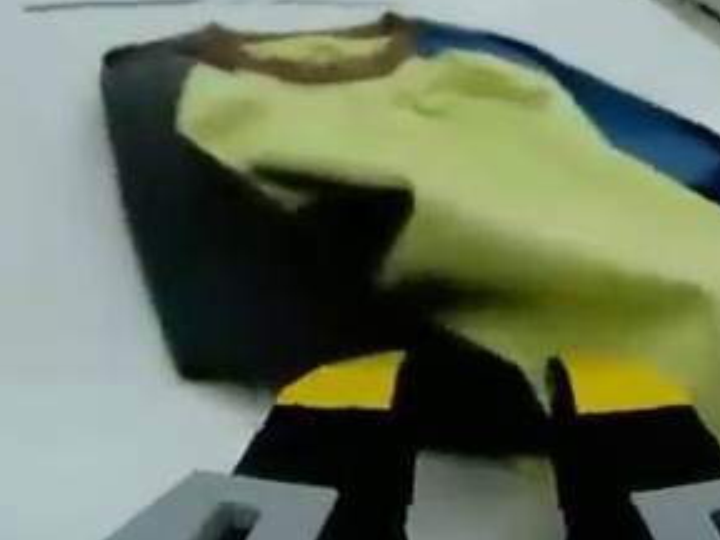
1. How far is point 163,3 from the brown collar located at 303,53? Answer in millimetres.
~107 mm
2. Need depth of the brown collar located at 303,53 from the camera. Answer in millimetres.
~278 mm
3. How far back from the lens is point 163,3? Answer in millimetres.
~292 mm
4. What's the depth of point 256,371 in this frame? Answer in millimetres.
~162 mm
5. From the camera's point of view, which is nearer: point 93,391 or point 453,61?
Point 93,391
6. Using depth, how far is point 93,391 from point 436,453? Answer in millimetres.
~105 mm
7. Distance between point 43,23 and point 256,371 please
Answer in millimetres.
~246 mm
